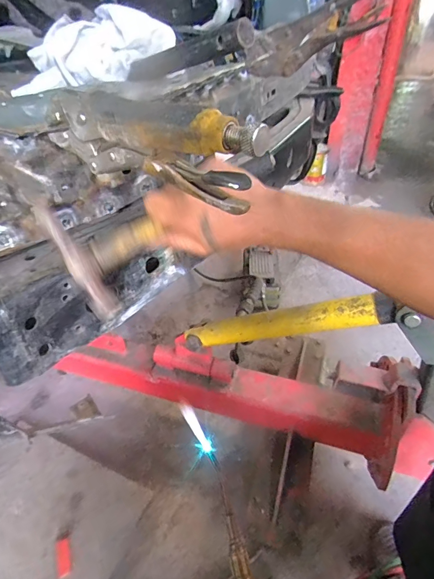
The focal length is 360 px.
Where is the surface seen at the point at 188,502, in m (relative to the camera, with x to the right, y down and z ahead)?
(-0.068, 0.503, 0.843)

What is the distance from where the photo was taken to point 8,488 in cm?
82.4

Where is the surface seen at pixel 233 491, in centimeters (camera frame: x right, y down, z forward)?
(3.6, 45.2, 80.0)

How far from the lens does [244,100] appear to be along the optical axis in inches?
22.11

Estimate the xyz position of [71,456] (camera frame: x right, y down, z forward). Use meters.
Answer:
(-0.358, 0.410, 0.876)

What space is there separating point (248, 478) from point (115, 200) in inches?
26.85

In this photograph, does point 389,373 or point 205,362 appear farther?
point 205,362

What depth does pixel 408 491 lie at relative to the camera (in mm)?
824

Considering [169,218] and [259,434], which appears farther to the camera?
[259,434]

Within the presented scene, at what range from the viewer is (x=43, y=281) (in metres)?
0.361

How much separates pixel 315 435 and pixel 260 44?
77.2 cm

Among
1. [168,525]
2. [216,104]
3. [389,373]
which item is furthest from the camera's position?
[168,525]

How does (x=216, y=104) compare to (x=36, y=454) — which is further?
(x=36, y=454)

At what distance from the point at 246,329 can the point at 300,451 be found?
0.331m

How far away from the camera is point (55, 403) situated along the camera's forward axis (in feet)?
3.389

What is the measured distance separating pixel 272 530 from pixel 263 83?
0.831 metres

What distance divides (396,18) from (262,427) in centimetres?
191.8

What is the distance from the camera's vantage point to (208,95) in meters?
0.477

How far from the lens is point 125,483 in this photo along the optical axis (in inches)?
32.02

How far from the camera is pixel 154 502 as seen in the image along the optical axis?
85.4 centimetres

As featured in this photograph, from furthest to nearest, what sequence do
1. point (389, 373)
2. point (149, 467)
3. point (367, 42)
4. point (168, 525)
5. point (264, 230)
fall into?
point (367, 42)
point (149, 467)
point (168, 525)
point (389, 373)
point (264, 230)

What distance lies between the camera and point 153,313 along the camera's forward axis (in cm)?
129.0

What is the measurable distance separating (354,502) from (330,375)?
0.361 metres
